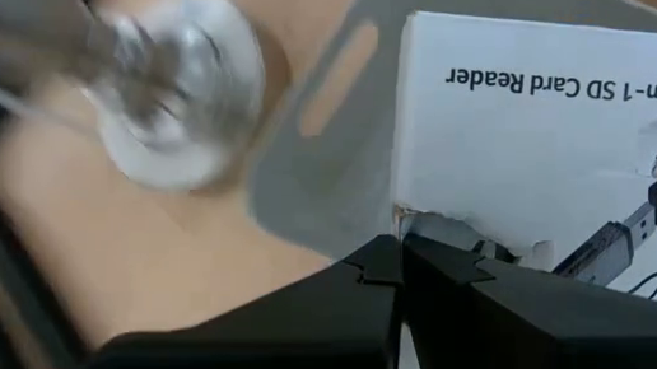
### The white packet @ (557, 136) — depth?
around 97 mm

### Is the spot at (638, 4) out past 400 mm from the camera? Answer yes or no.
no

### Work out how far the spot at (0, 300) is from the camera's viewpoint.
around 344 mm

